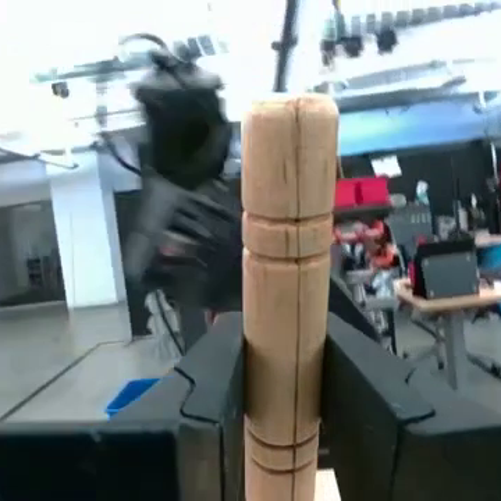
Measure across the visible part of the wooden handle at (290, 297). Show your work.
Real span ≈ 1.6 cm
Edge pixels: (242, 297), (327, 297)
Span in the image = 327 − 242 = 85 px
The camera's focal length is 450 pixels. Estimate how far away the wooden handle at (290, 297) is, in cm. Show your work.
Distance from the camera = focal length × real span / span in the image = 450 × 1.6 / 85 = 8.5 cm
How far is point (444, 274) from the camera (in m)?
2.000
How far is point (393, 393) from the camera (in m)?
0.066
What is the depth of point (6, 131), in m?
5.007
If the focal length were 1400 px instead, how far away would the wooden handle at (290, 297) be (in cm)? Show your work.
Distance from the camera = focal length × real span / span in the image = 1400 × 1.6 / 85 = 26.4 cm
